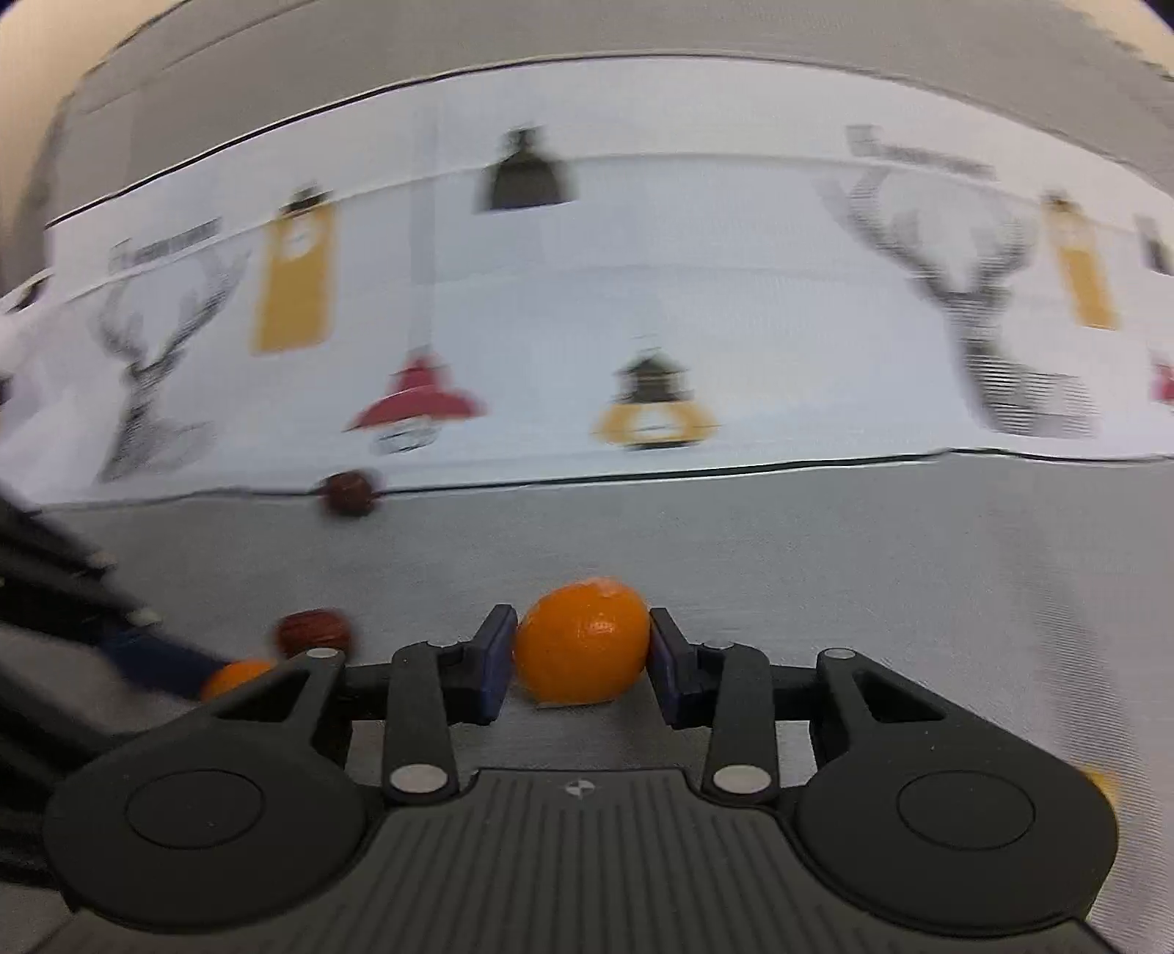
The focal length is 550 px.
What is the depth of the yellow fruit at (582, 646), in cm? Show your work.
Physical span ≈ 2.9 cm
Edge pixels: (572, 583), (592, 702)
Span in pixels = √((592 − 572)² + (702 − 583)²) = 121 px
Depth = focal length × physical span / span in pixels = 550 × 2.9 / 121 = 13.2 cm
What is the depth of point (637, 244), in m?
0.306
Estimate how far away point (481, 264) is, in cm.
31.2
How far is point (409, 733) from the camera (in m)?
0.067
